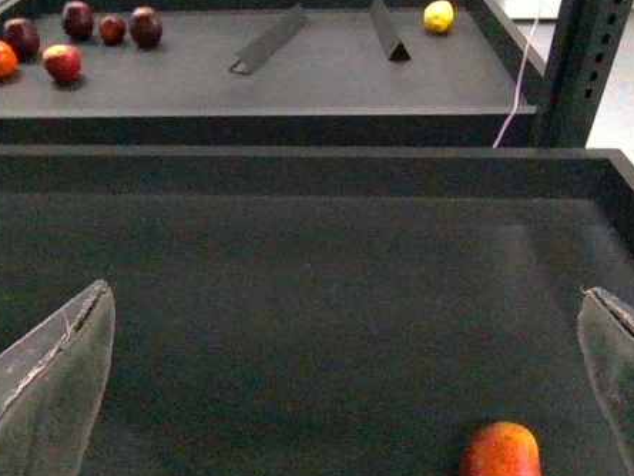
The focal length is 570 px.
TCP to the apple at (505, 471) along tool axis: 18.0 centimetres
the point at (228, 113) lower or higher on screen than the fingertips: higher
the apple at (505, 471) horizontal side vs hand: right
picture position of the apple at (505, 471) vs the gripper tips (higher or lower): lower
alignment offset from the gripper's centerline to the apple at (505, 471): right 14.5 centimetres; down 33.1 centimetres
